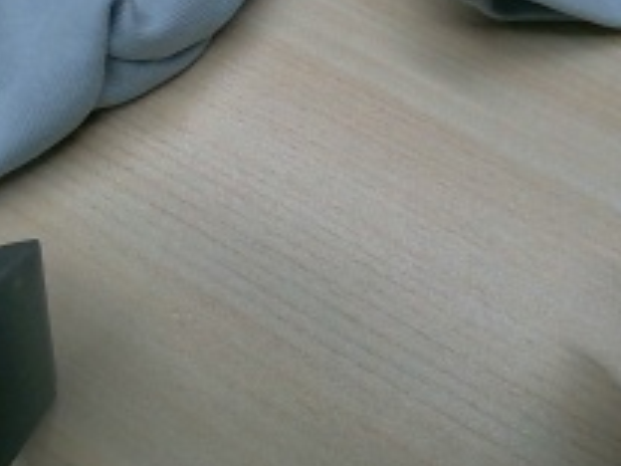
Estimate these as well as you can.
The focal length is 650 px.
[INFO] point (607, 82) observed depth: 0.132 m
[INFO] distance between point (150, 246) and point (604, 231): 0.079 m
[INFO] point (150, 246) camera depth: 0.108 m
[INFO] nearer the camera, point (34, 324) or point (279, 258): point (34, 324)
